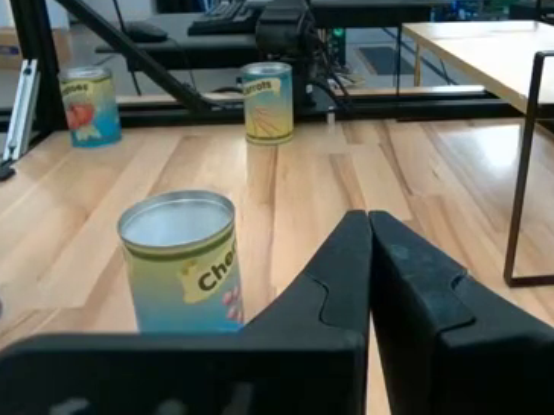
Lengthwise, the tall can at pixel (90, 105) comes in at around 10.7 cm.
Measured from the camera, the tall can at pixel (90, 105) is 64.4 cm away.
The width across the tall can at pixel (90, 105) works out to 6.3 cm.
